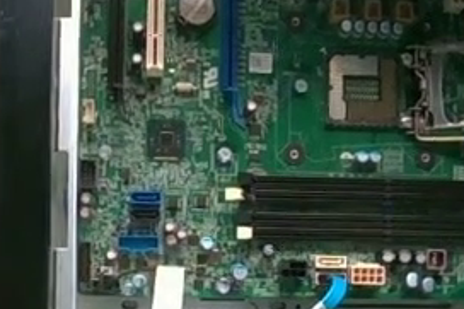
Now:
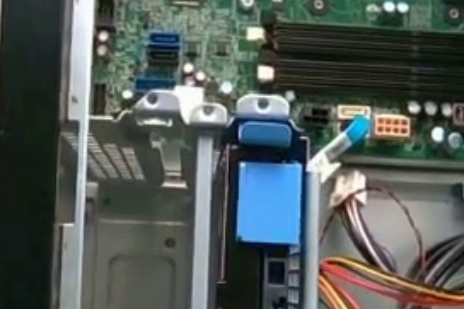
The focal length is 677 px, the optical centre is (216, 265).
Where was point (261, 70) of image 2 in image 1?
[240, 229]
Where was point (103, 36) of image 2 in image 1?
[85, 198]
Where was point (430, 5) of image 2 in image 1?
[402, 150]
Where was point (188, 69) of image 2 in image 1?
[169, 227]
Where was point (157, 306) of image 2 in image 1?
out of view
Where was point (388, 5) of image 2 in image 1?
[361, 153]
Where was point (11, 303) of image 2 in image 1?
out of view
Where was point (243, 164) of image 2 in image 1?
out of view
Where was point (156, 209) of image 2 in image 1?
out of view
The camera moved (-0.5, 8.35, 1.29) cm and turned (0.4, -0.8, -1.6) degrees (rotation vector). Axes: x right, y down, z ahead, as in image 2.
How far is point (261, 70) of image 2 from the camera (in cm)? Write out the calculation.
Same point in image 1: (240, 229)
Lens distortion: small
With the camera's turn undone = (240, 229) rotated by (-0.4, 0.8, 1.6) degrees = (250, 235)
Disparity in y = 235 - 70 = 165 px
Pixels from centre = 235 - 265 = -30 px
Depth = (focal length · move down - pixels from centre · move ahead) / disparity = (677 · 8.35 - (-30) · 1.29) / 165 = (5652.95 - (-38.7)) / 165 = 5691.65 / 165 = 34.5 cm
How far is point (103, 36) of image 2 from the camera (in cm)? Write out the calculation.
Same point in image 1: (85, 198)
Lens distortion: small
With the camera's turn undone = (85, 198) rotated by (-0.4, 0.8, 1.6) degrees = (97, 199)
Disparity in y = 199 - 36 = 163 px
Pixels from centre = 199 - 265 = -66 px
Depth = (focal length · move down - pixels from centre · move ahead) / disparity = (677 · 8.35 - (-66) · 1.29) / 163 = (5652.95 - (-85.14)) / 163 = 5738.09 / 163 = 35.2 cm
